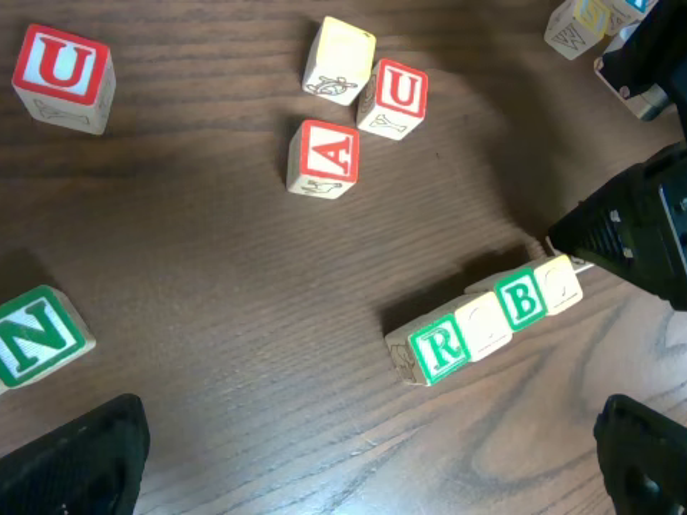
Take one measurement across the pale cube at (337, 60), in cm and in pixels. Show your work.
Actual size: about 3.3 cm
Edge pixels: (311, 51), (370, 73)
Apparent size = sqrt((370 - 311)^2 + (73 - 51)^2) = 63 px
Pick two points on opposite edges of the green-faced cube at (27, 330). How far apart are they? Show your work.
Actual size: about 3.1 cm
Edge pixels: (10, 301), (52, 372)
Apparent size = sqrt((52 - 10)^2 + (372 - 301)^2) = 82 px
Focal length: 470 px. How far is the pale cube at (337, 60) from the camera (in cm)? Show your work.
Depth = focal length * actual size / apparent size = 470 * 3.3 / 63 = 24.6 cm
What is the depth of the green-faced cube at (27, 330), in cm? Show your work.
Depth = focal length * actual size / apparent size = 470 * 3.1 / 82 = 17.8 cm
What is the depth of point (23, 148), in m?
0.21
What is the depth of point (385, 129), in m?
0.27
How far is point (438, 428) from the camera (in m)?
0.27
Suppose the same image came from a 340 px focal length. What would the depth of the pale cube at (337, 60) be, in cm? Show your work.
Depth = focal length * actual size / apparent size = 340 * 3.3 / 63 = 17.8 cm
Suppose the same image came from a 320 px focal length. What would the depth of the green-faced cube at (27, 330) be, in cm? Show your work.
Depth = focal length * actual size / apparent size = 320 * 3.1 / 82 = 12.1 cm
